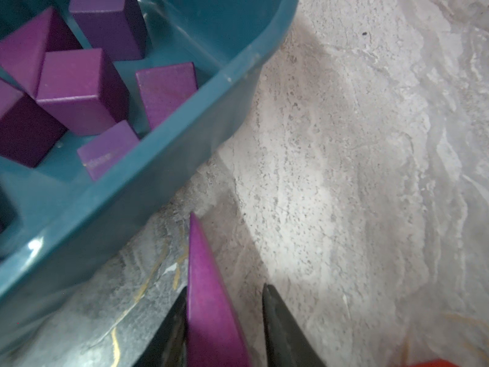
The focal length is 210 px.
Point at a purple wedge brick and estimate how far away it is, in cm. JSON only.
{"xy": [167, 84], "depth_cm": 10.4}
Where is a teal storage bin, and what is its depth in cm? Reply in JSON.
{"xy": [70, 218], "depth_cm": 4.5}
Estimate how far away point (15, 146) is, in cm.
10.3
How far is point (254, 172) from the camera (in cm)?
11.9
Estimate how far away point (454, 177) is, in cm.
11.9
